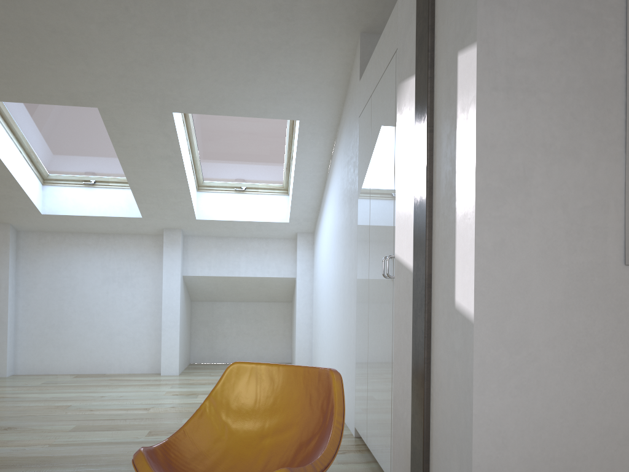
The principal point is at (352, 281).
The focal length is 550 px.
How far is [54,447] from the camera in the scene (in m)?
3.47

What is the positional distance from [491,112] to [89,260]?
20.2 ft

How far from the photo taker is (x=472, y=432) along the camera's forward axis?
4.25 ft

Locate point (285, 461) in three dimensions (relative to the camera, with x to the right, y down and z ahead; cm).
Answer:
(-25, 69, 207)

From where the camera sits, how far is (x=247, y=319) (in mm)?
7516

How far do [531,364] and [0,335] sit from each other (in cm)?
648

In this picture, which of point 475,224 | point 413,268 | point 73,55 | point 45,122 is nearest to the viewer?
point 475,224

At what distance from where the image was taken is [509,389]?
1309mm

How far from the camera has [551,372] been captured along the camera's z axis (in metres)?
1.33

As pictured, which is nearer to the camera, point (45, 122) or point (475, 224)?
point (475, 224)

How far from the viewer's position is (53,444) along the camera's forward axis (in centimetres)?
355

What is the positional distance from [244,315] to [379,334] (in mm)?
4765

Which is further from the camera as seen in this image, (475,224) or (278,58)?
(278,58)

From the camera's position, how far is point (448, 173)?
1.50m

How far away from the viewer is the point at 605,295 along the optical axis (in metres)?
1.35

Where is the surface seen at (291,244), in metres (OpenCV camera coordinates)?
(-0.76, -0.45, 6.79)

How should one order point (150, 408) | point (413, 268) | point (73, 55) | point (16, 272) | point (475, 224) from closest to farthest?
point (475, 224) < point (413, 268) < point (73, 55) < point (150, 408) < point (16, 272)

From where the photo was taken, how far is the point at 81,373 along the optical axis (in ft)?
20.9

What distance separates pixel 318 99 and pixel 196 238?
2848 millimetres

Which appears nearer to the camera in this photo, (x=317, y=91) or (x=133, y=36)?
(x=133, y=36)

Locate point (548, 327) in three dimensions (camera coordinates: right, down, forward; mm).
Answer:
(477, 112, 1326)

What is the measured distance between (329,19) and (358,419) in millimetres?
2732

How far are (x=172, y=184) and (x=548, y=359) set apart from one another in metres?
4.93
